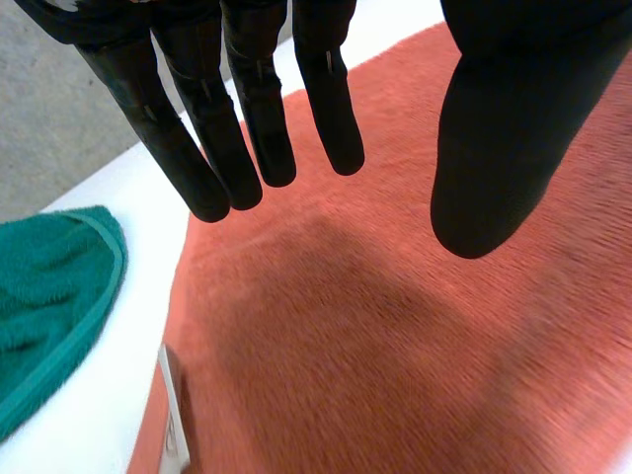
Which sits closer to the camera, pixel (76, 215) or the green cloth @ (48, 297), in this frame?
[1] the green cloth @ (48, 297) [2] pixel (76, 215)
1
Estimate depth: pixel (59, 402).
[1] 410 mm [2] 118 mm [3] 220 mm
3
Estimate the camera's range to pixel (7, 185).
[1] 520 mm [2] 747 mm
1
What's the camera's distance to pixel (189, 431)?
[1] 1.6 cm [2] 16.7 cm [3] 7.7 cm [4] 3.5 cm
2
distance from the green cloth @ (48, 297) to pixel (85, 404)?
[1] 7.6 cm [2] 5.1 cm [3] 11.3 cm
3
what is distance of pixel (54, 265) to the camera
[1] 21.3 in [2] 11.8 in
2
